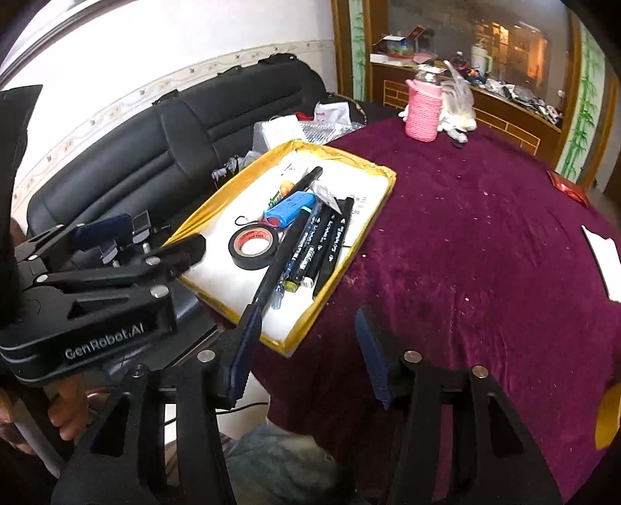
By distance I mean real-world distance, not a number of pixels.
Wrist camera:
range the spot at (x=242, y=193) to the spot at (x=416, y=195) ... 26.1 centimeters
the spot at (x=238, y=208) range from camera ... 31.1 centimeters
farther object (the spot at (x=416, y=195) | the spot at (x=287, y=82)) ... the spot at (x=287, y=82)
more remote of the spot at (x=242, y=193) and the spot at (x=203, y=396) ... the spot at (x=242, y=193)
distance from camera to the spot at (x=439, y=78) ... 35.3 centimeters
